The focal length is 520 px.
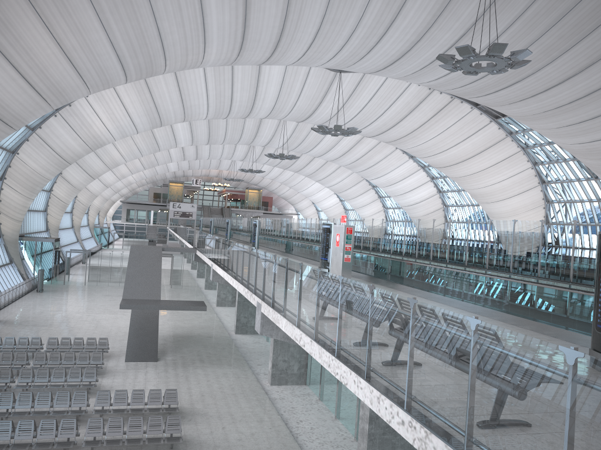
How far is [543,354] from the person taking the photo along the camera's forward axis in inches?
127

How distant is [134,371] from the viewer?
2222 cm

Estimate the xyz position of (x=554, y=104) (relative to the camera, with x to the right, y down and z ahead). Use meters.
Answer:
(16.25, -7.74, 33.25)

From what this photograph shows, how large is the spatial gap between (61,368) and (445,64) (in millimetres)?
20276

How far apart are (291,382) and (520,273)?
12.6 metres

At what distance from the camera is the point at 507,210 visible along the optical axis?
53.6 meters

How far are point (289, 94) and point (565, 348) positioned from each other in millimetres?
42580

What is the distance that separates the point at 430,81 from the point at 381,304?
31.6 metres

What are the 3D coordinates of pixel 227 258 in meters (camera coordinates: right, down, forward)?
(-2.39, 1.09, 17.05)

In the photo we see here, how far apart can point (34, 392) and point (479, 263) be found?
52.6 feet

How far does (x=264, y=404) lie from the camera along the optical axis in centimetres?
1927

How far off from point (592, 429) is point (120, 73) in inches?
1088

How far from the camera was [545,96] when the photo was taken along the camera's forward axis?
32721 millimetres

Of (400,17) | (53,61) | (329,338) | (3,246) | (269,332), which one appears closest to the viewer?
(329,338)

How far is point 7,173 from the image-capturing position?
39118 mm

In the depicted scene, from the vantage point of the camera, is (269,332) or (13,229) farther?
(13,229)

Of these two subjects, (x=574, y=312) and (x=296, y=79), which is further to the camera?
(x=296, y=79)

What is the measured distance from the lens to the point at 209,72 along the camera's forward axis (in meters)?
39.9

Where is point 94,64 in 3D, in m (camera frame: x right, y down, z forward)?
(-9.84, -7.66, 24.83)

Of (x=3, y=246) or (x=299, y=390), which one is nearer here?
(x=299, y=390)

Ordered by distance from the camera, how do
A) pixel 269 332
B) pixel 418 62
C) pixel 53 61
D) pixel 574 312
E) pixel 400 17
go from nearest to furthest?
pixel 574 312
pixel 269 332
pixel 53 61
pixel 400 17
pixel 418 62

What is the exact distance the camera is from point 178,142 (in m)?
62.2

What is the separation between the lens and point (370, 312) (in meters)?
5.78
